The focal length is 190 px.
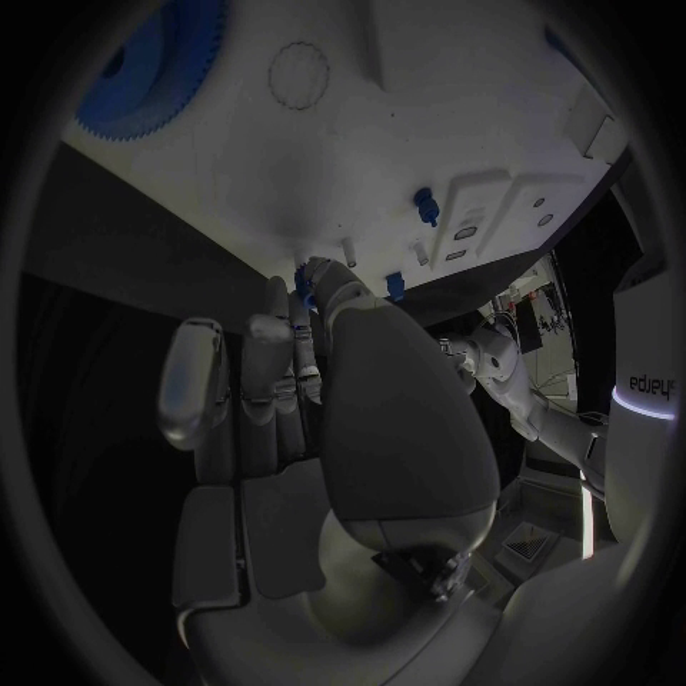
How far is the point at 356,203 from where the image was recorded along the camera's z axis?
11.4 cm

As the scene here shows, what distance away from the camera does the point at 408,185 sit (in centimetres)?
10.5

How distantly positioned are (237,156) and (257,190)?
22mm

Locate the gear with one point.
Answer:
[147,67]

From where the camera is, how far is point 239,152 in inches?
2.56

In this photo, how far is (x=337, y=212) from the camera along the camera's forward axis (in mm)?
119

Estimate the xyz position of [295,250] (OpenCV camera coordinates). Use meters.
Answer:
(-0.033, -0.057, 0.144)

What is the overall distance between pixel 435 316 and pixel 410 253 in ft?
1.220

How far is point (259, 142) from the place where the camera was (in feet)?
0.211

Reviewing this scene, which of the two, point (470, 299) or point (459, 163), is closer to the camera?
point (459, 163)

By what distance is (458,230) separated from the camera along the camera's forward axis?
143 millimetres

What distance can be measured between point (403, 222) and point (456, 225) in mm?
49

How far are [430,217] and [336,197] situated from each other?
6.4 cm

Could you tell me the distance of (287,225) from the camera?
118 mm

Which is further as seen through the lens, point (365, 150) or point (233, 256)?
point (233, 256)

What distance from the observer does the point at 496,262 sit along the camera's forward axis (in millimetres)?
243

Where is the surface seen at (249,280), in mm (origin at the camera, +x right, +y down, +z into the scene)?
(-80, -44, 162)

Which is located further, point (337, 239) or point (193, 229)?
point (337, 239)
